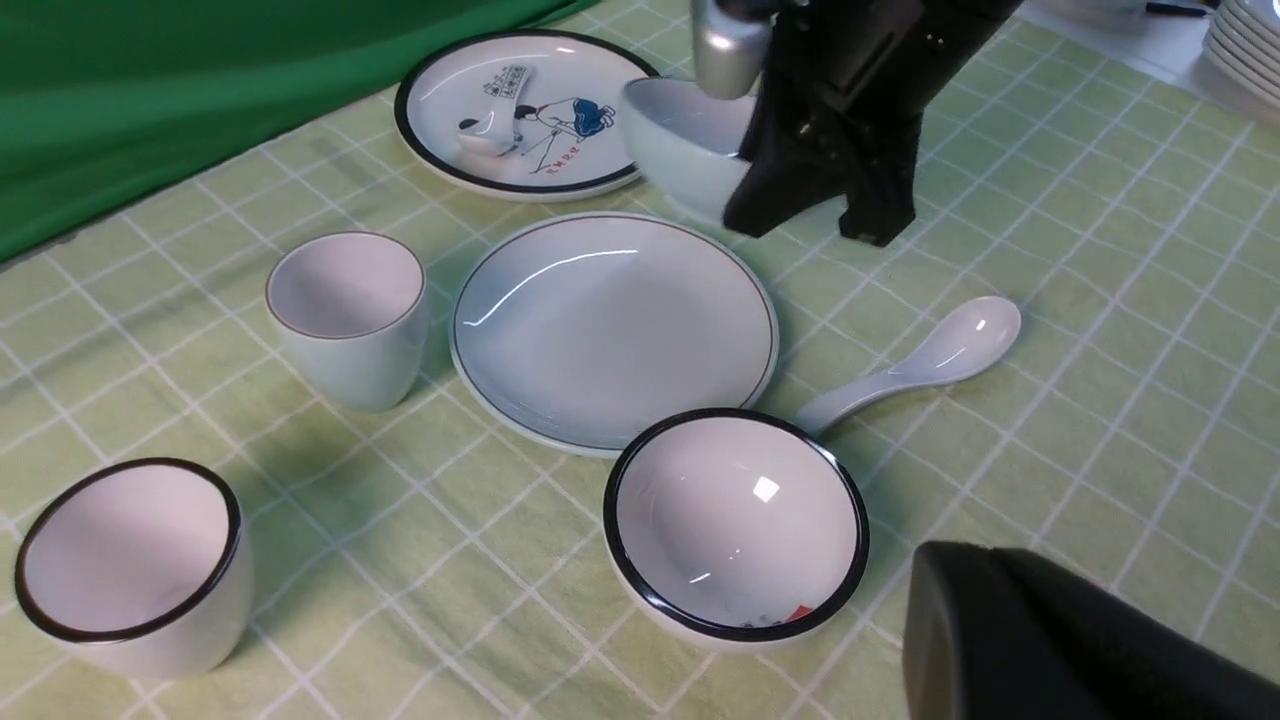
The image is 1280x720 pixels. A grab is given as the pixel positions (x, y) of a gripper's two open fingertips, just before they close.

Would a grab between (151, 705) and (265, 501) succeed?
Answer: Yes

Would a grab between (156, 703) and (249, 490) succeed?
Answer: Yes

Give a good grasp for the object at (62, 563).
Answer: [[49, 665], [266, 520]]

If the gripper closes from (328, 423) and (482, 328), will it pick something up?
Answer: No

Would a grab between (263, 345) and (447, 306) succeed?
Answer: Yes

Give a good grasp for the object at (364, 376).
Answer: [[261, 348], [449, 307]]

